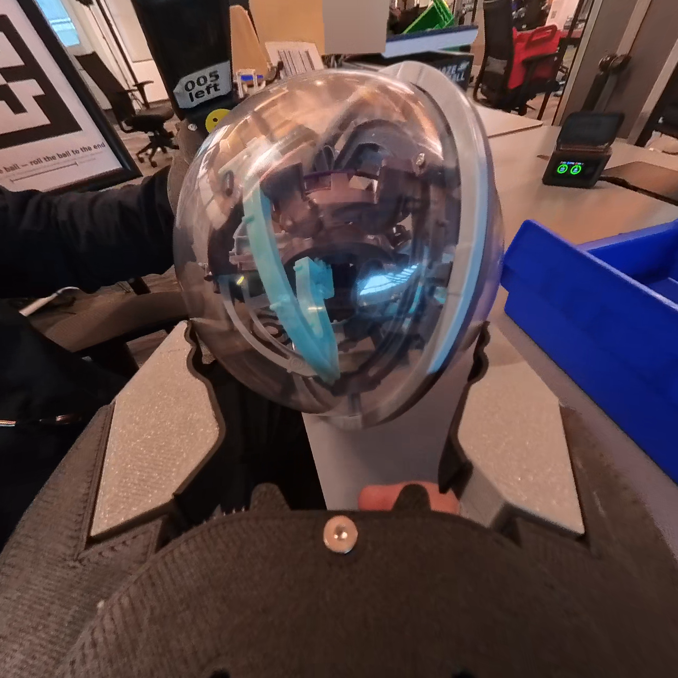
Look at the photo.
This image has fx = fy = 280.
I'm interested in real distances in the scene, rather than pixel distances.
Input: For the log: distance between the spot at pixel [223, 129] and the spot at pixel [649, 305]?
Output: About 23.9 centimeters.
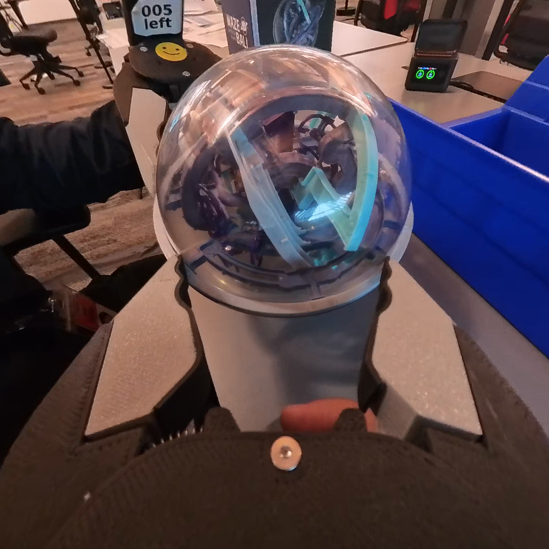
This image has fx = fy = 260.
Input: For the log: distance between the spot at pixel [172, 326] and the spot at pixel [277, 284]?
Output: About 5.3 centimeters.
